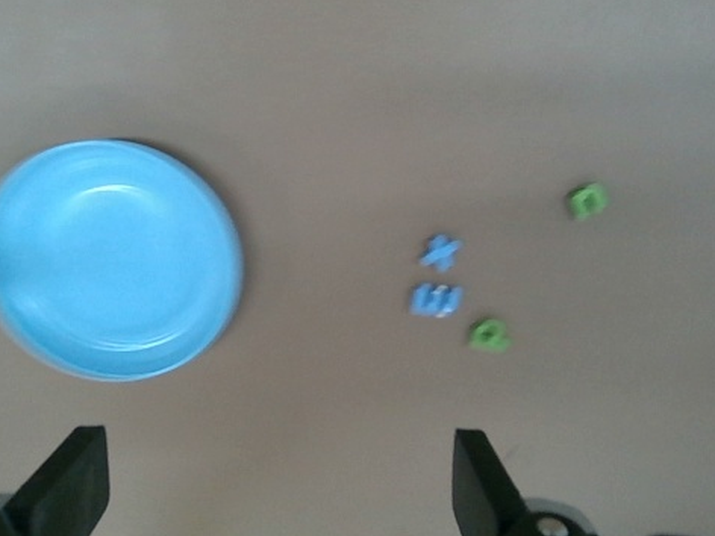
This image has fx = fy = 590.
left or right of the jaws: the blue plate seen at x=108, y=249 Left.
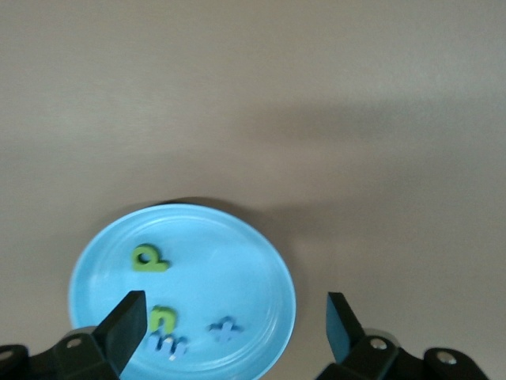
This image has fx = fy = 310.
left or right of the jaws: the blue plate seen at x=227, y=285 Left.
